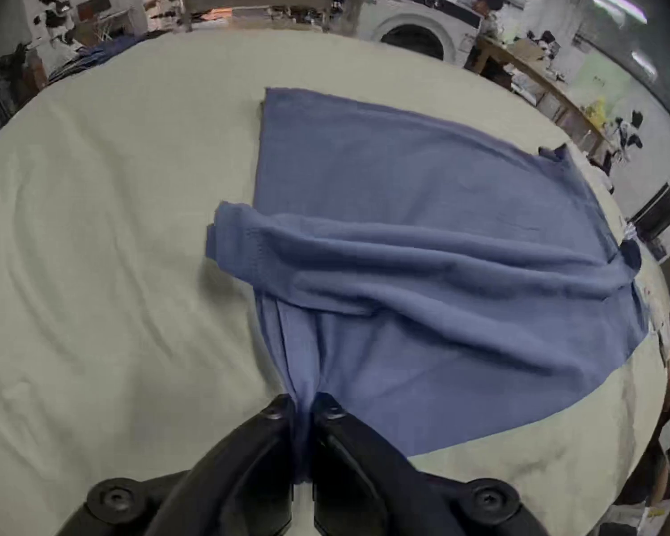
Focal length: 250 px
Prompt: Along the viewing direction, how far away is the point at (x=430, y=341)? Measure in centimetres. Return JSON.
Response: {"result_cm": 15.9}

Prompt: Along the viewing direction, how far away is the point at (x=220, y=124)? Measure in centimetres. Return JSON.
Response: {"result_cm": 19.4}

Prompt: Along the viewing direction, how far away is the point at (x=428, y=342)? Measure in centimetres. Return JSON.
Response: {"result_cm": 15.9}

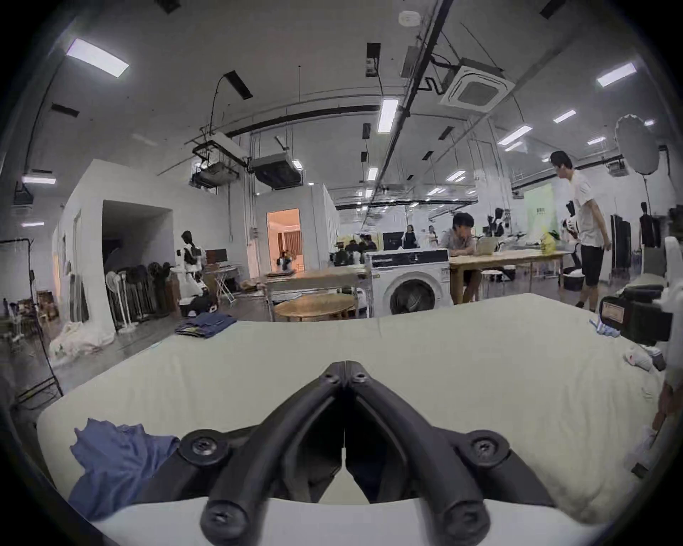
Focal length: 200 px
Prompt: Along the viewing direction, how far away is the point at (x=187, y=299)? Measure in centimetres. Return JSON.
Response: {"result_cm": 291.1}

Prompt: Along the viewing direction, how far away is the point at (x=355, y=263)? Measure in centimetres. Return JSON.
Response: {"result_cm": 280.2}

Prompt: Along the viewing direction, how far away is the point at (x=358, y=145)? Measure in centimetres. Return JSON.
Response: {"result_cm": 708.0}

